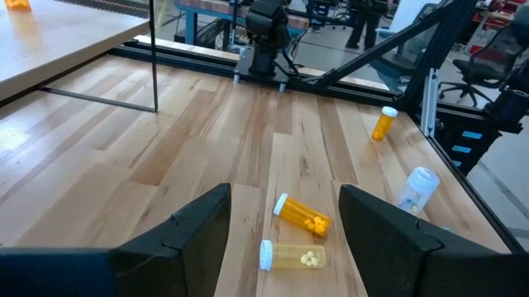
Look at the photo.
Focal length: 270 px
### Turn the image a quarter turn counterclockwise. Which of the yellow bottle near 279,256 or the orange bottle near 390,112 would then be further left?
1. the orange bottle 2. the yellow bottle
1

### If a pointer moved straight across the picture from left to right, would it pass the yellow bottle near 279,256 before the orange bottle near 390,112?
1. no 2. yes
2

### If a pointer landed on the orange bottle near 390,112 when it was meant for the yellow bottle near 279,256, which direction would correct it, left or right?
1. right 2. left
2

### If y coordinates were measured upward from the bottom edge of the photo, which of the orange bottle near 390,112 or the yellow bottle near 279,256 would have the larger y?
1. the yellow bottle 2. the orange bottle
2

